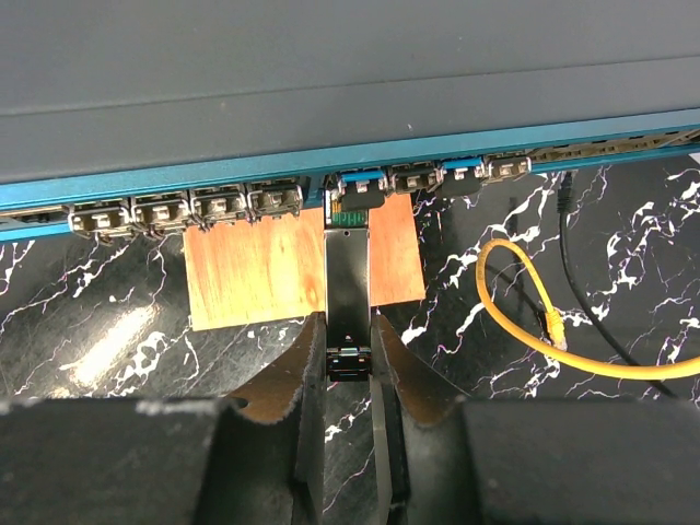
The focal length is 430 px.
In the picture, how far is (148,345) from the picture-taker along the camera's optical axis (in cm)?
40.6

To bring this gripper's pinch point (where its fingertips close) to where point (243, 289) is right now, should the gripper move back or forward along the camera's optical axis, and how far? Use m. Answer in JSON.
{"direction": "forward", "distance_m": 0.254}

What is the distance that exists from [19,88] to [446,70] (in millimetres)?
103

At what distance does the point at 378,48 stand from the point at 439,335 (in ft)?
1.14

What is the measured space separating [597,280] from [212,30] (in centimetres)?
44.8

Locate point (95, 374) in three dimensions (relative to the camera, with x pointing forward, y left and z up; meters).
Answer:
(0.400, 0.244, -0.101)

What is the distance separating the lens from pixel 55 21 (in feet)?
0.33

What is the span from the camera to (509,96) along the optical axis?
0.12 metres

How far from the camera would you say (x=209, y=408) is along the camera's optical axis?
0.115 ft

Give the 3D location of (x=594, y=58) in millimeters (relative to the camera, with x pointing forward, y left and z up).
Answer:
(121, -68, 59)

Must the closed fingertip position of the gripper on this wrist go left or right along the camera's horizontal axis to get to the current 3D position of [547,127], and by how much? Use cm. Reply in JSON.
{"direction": "right", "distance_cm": 5.5}

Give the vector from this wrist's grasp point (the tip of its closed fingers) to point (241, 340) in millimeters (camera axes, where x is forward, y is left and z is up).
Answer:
(263, 107, -51)

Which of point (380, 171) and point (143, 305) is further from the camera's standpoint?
point (143, 305)

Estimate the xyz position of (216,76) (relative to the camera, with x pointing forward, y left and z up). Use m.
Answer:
(0.104, 0.034, 0.047)

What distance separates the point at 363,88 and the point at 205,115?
0.04m

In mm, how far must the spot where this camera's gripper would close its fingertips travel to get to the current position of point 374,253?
269

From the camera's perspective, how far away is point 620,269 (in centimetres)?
44.4

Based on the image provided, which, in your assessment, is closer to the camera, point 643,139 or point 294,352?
point 294,352

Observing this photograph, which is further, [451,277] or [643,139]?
[451,277]

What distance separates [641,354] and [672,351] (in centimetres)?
3.4

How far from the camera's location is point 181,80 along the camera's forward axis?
0.335 feet

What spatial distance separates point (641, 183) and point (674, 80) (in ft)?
1.30

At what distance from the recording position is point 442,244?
433 millimetres

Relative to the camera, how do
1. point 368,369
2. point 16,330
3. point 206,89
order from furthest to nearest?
point 16,330 > point 368,369 > point 206,89

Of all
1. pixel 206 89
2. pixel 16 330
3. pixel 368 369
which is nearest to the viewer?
pixel 206 89

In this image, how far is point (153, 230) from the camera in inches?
4.69

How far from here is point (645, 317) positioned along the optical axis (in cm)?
44.2
